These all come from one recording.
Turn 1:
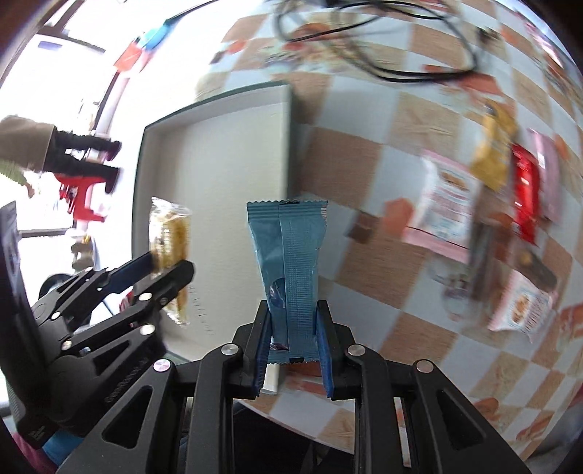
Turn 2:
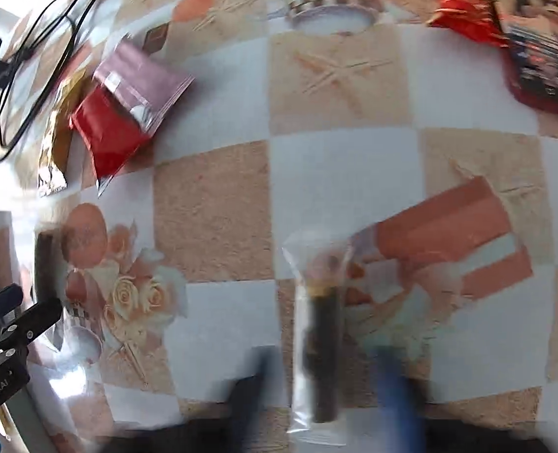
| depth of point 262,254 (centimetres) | 14.8 |
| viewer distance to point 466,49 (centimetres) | 12.7 |
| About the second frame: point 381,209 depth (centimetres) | 13.3 |
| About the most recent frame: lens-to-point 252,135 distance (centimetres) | 15.3 |
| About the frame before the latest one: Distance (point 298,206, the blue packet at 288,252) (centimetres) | 2.1 |
